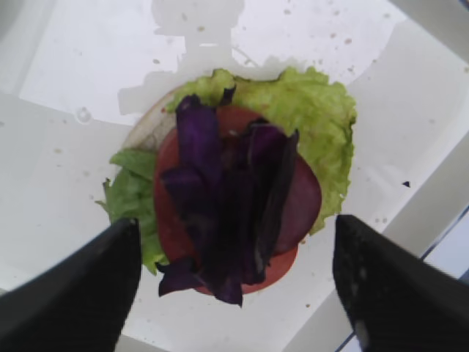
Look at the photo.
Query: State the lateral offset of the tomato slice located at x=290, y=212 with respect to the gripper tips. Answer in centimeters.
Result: 2.3 cm right
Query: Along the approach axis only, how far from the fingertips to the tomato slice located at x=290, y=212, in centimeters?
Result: 3.3 cm
